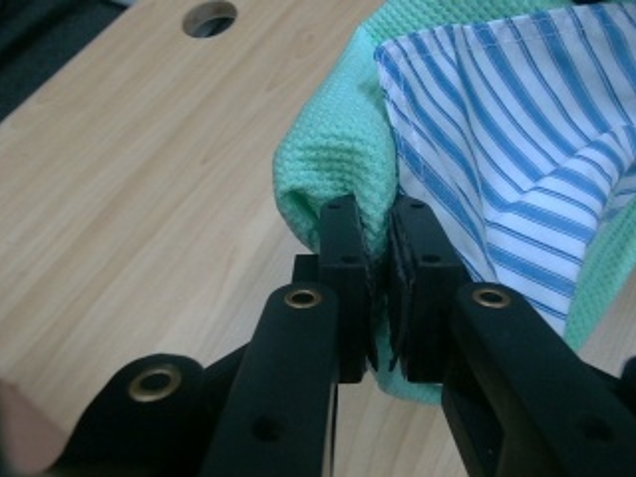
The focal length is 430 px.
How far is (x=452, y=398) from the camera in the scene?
0.074 meters

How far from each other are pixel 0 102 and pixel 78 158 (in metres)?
1.458

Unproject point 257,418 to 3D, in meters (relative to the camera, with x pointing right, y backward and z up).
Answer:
(-0.007, -0.051, -0.021)

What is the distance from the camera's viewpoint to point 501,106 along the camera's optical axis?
125mm

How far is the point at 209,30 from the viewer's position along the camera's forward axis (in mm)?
377

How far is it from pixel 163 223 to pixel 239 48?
16.4 cm

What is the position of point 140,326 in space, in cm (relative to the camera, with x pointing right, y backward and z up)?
(-10.5, -26.1, -5.2)

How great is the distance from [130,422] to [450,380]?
0.051 meters

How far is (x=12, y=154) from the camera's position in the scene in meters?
0.346

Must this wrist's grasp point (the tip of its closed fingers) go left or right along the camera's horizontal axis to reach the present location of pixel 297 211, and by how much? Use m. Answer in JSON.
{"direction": "left", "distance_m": 0.022}

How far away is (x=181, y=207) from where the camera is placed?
0.294 metres

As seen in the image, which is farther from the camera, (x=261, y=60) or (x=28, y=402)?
(x=261, y=60)

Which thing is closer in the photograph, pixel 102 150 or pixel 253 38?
pixel 102 150

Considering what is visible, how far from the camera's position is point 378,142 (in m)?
0.105

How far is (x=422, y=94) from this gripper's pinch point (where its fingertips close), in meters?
0.045

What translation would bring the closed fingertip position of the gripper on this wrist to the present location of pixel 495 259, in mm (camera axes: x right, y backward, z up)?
(31, -1, -4)

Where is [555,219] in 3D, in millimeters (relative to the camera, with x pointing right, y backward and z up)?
(62, -110, 5)

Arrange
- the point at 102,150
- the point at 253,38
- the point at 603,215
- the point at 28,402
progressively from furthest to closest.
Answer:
1. the point at 253,38
2. the point at 102,150
3. the point at 28,402
4. the point at 603,215

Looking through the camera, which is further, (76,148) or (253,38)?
(253,38)

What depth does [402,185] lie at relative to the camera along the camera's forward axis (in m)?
0.109

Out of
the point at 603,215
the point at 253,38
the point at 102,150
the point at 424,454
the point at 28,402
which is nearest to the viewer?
the point at 603,215

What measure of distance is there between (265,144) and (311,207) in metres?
0.199

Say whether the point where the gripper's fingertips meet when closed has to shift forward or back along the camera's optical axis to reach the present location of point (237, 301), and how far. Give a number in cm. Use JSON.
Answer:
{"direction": "forward", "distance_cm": 14.6}

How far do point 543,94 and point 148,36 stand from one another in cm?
36.2

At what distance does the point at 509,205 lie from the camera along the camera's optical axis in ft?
0.382

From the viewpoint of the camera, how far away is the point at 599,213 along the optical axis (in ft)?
0.364

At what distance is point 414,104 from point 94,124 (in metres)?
0.309
